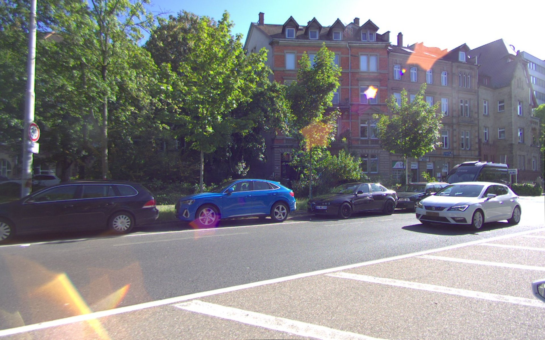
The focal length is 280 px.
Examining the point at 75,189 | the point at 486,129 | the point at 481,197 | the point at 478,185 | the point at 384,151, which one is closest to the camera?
the point at 75,189

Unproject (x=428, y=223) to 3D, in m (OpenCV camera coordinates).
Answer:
(4.89, 1.57, 8.90)

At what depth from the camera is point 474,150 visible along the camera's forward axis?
35.7 metres

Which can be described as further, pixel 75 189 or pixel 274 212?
pixel 274 212

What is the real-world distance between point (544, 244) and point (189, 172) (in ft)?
54.2

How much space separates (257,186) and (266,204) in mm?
682

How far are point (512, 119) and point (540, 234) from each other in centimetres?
3967

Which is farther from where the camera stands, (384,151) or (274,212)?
(384,151)

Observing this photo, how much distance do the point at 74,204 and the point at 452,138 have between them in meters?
39.1

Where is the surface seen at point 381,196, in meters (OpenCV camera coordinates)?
(4.77, 1.05, 12.48)

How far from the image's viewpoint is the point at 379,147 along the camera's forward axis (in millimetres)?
31881

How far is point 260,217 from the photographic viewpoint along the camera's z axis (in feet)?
33.0

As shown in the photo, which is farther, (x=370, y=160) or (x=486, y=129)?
(x=486, y=129)

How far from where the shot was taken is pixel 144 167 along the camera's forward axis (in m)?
16.4

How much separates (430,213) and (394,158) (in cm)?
2481

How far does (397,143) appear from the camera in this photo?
1759 centimetres

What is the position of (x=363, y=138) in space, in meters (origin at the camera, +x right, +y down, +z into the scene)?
(10.17, -3.73, 31.92)

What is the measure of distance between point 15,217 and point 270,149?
2603cm

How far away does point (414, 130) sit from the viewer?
17370 millimetres

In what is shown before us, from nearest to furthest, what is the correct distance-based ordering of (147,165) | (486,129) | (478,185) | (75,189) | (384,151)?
(75,189), (478,185), (147,165), (384,151), (486,129)

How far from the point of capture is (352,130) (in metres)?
31.8

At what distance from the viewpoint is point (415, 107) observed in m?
16.5

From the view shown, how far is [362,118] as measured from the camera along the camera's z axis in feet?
109
